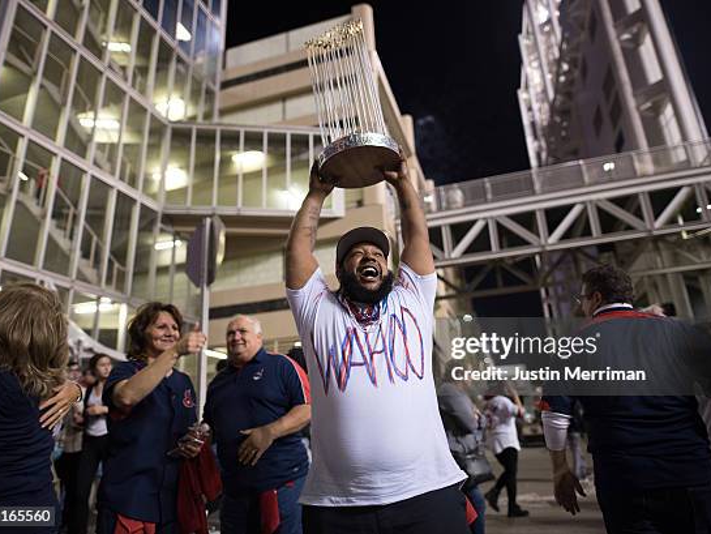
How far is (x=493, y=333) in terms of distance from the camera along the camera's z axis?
4.30 metres

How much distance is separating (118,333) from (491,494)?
12.5 metres

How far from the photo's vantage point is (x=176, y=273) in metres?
18.5

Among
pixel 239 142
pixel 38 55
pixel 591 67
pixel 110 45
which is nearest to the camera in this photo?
pixel 38 55

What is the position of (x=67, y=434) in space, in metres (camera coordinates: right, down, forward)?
(-3.54, 2.05, 5.95)

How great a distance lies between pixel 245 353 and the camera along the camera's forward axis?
11.4ft

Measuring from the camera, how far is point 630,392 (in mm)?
2581

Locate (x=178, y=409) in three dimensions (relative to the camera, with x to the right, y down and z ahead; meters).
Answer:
(-1.11, 0.89, 3.02)

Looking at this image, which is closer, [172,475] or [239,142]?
[172,475]

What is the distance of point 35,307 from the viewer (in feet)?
6.97

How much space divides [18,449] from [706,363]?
3462mm

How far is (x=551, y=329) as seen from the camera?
385cm

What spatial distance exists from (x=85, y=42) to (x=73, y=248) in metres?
6.92

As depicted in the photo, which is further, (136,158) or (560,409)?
(136,158)

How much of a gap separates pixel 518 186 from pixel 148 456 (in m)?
17.0

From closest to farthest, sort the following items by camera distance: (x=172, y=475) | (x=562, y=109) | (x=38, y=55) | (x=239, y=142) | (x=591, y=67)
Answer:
(x=172, y=475) < (x=38, y=55) < (x=239, y=142) < (x=591, y=67) < (x=562, y=109)

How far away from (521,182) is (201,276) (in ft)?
51.6

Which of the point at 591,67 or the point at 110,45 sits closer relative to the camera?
the point at 110,45

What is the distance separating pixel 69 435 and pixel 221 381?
3.74 m

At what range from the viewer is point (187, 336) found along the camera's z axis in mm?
2707

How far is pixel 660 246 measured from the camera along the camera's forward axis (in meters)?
18.7

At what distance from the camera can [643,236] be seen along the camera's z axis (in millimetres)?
15628

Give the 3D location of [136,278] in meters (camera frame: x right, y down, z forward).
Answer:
(-7.53, 0.41, 16.64)
